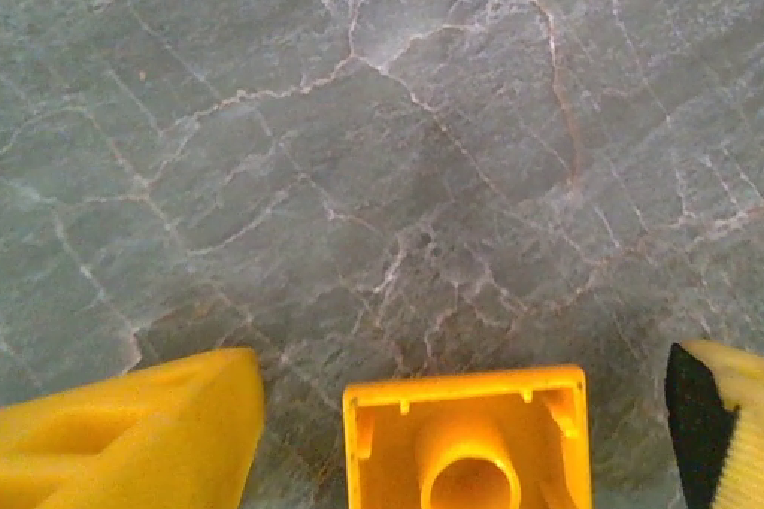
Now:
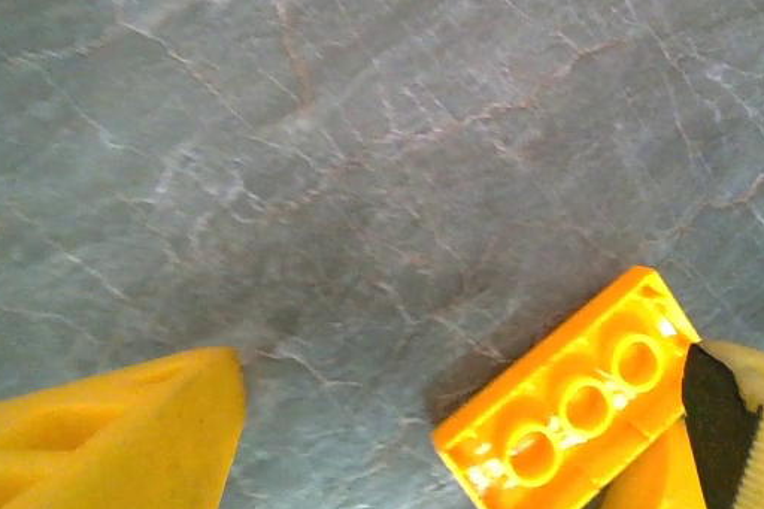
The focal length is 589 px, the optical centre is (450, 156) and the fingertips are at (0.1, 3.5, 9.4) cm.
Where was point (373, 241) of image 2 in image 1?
[651, 358]
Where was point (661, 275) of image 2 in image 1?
out of view
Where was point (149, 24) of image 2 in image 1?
[389, 59]
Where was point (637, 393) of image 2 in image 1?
out of view
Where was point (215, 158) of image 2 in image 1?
[460, 239]
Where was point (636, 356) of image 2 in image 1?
out of view
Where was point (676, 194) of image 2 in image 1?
out of view
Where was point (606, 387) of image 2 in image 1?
out of view
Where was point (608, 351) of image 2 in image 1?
out of view
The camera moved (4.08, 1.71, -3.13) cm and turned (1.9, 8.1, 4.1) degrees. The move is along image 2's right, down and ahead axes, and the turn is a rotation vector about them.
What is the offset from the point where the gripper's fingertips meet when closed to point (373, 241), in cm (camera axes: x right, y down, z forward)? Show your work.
Match in image 1: (651, 358)
Lens distortion: small
With the camera's turn undone = (651, 358) rotated by (-1.9, -8.1, -4.1) degrees = (578, 360)
Parallax in x = 578 - 373 = 205 px
Pixels from centre = 578 - 450 = 128 px
Depth = (focal length · move right - pixels from centre · move ahead) / parallax = (589 · 4.08 - 128 · (-3.13)) / 205 = (2403.12 - (-400.64)) / 205 = 2803.76 / 205 = 13.7 cm
Right of the camera = (x - centre x) · depth / focal length = (373 - 450) · 13.7 / 589 = -1.8 cm
Down from the camera = (y - centre y) · depth / focal length = (241 - 156) · 13.7 / 589 = 2.0 cm
Offset = (right, down, depth) - fingertips = (-1.8, 2.0, 13.7) - (0.1, 3.5, 9.4) = (-1.9, -1.5, 4.3) cm
Between the fingers? no
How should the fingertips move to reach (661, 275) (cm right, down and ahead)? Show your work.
Match in image 1: out of view, so can't triangulate
Depth ≈ 15.3 cm
Right of the camera = (x - centre x) · depth / focal length = (661 - 450) · 15.3 / 589 = 5.5 cm
Down from the camera = (y - centre y) · depth / focal length = (275 - 156) · 15.3 / 589 = 3.1 cm
Offset = (right, down, depth) - fingertips = (5.5, 3.1, 15.3) - (0.1, 3.5, 9.4) = (5.4, -0.4, 5.9) cm
Between the fingers? no
